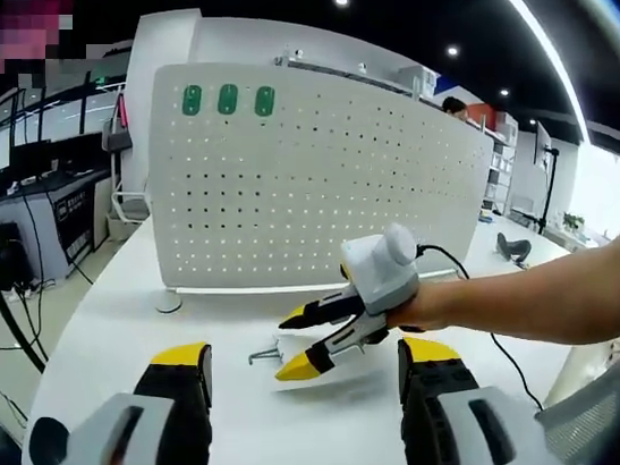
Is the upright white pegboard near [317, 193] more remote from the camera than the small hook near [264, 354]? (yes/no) Yes
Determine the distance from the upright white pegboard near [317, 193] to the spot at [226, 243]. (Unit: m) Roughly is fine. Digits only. 0.16
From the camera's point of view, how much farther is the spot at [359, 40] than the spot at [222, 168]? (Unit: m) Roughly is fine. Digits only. 2.03
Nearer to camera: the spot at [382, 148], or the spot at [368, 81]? spot at [382, 148]
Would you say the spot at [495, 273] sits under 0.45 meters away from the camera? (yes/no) No
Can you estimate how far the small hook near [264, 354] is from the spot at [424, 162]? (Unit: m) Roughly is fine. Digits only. 0.42
